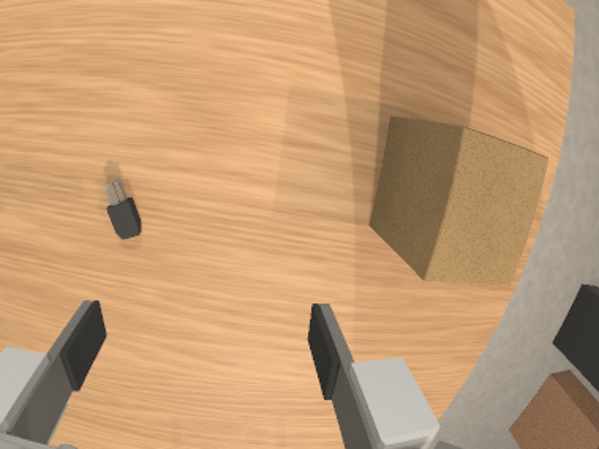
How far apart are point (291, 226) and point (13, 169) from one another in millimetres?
210

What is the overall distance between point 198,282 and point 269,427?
18.6 cm

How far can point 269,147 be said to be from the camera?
21.3 cm

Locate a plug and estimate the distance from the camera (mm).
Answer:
(122,211), 197 mm

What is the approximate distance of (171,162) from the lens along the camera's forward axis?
0.204 m

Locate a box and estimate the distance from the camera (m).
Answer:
[455,201], 0.154 m

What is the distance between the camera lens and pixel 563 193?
123.2 cm

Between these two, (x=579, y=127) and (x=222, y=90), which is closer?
(x=222, y=90)

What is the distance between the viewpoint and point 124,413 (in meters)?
0.273

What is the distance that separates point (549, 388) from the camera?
1.686 metres

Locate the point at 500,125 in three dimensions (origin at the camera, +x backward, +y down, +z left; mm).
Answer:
(-237, -78, -166)

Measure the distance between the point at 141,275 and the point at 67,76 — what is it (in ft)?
0.501

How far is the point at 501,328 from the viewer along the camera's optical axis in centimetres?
141.7

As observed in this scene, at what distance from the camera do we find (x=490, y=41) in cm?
21.3

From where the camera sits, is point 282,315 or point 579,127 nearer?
point 282,315

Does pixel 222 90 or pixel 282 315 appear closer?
pixel 222 90

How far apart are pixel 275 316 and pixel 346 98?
16.7 cm

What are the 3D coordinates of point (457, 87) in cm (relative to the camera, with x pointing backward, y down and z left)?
(-22.1, -9.8, -12.1)

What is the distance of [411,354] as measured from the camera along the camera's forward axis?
0.299m
